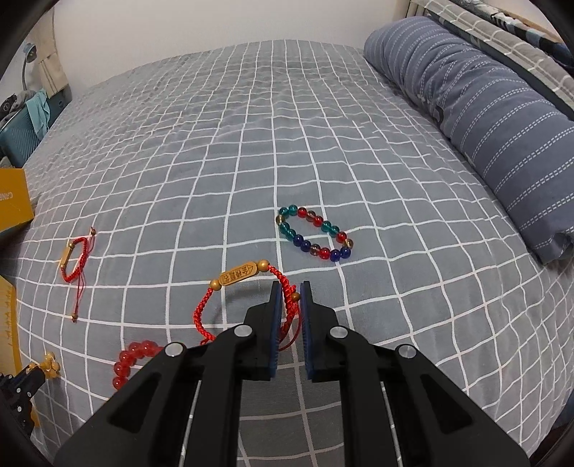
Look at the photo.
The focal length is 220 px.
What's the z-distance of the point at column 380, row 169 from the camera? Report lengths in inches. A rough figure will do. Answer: approximately 11 inches
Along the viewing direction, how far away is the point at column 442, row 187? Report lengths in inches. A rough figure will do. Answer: approximately 10 inches
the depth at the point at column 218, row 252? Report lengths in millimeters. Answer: approximately 190 millimeters
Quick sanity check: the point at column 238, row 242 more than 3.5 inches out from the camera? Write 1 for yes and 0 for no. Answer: 1
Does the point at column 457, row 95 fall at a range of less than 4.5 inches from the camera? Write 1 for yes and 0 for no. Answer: 0
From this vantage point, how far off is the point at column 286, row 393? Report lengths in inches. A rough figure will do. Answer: approximately 5 inches
